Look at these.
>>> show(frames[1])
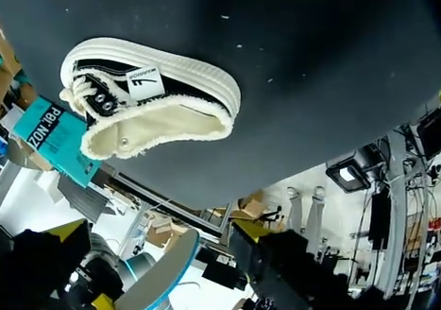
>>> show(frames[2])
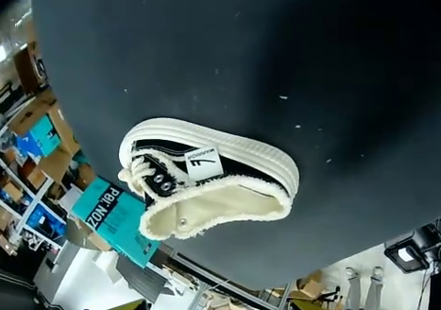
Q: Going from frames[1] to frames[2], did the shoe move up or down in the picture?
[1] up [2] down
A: 2
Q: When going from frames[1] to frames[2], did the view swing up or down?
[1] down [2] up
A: 2
